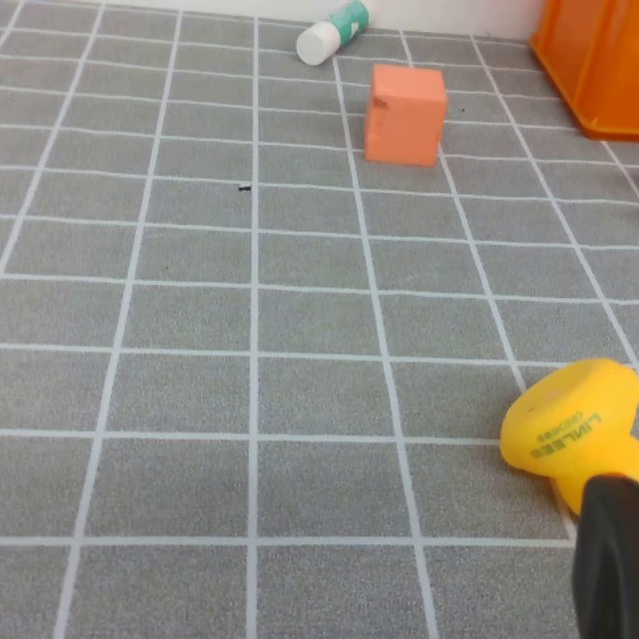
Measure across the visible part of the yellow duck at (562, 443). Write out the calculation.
True span ≈ 4.1 cm
Endpoints: (509, 464), (636, 416)
Span in the image = √((636 − 509)² + (464 − 416)²) = 136 px
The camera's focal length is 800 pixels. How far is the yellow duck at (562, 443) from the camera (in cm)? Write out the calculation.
Depth = focal length × true span / span in the image = 800 × 4.1 / 136 = 24.1 cm
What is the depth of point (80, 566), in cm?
22.6
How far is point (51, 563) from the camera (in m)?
0.226
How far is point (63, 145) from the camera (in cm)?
39.9
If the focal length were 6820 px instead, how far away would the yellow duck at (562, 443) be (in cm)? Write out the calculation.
Depth = focal length × true span / span in the image = 6820 × 4.1 / 136 = 205.6 cm
